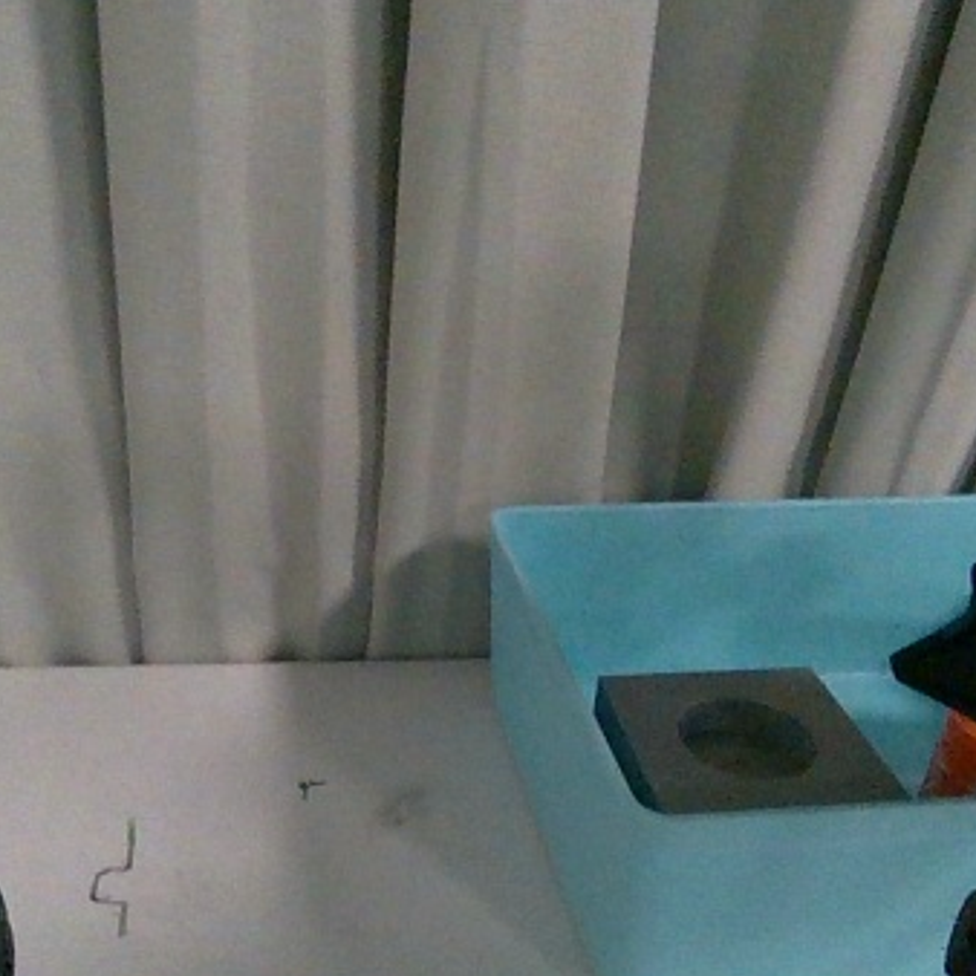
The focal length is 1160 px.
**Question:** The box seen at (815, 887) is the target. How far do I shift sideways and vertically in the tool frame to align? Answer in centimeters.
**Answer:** 14.2 cm to the right, then 18.2 cm down

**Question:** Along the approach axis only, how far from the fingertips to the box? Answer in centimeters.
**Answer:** about 20.9 cm

